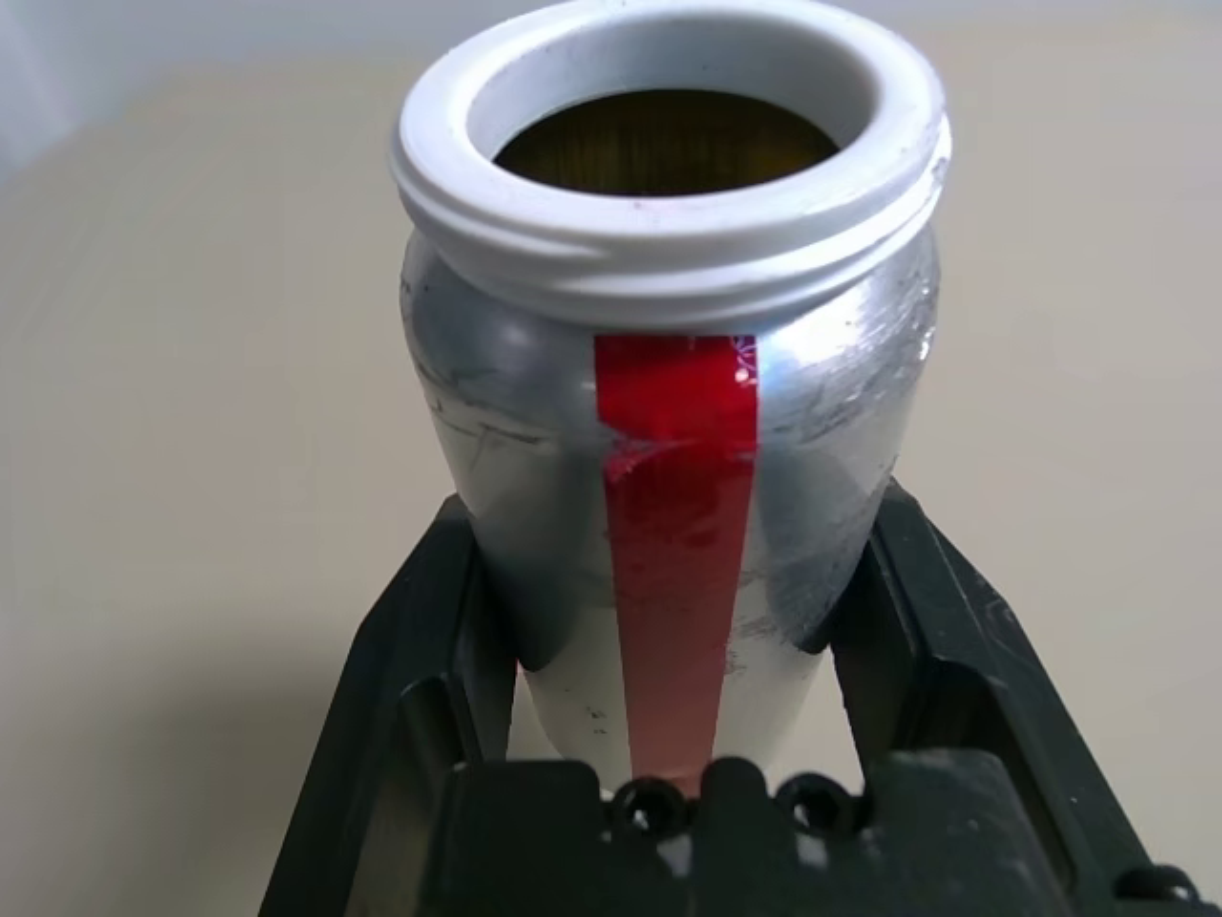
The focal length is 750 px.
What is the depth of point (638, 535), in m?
0.069
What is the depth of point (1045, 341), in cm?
30.1
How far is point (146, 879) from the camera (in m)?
0.164
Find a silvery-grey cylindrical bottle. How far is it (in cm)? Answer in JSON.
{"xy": [673, 266], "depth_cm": 5.4}
